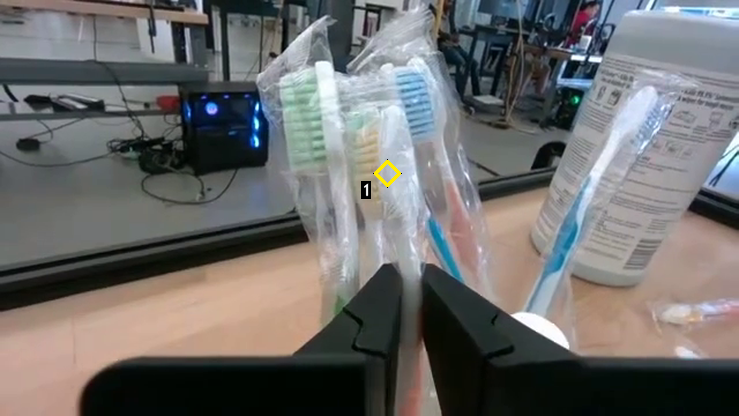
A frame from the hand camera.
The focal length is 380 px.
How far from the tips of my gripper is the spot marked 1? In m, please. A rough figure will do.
0.03 meters
